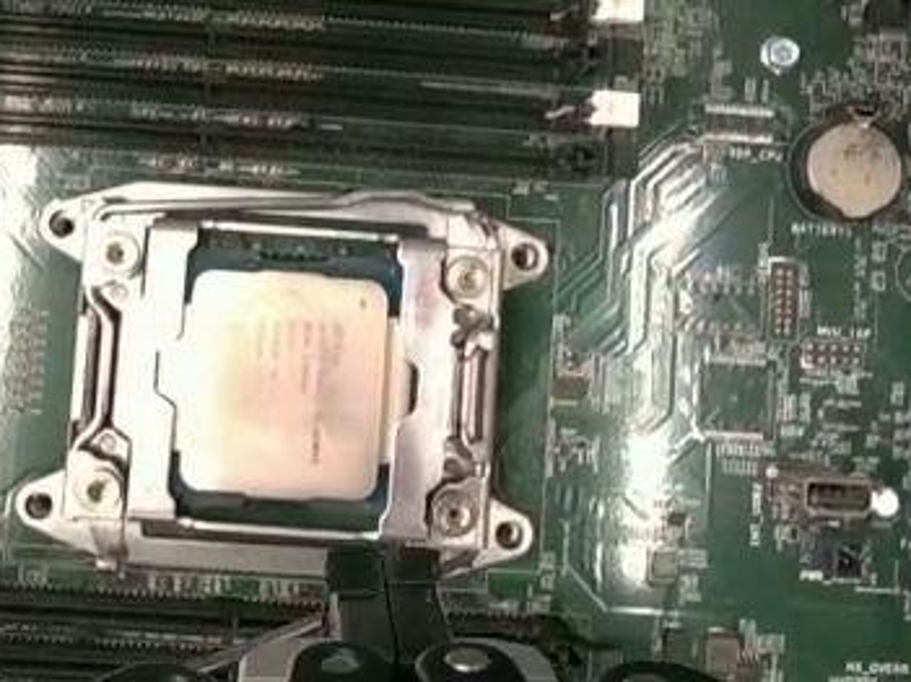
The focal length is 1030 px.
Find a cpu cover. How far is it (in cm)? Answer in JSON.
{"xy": [463, 372], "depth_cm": 20.3}
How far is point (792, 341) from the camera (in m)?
0.212
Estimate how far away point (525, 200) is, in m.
0.212
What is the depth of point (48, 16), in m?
0.208
